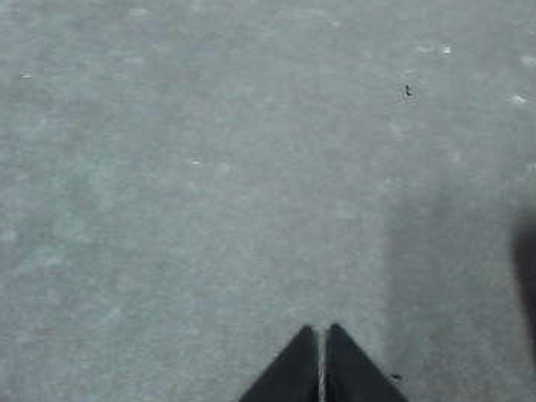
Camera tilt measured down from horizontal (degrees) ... 37°
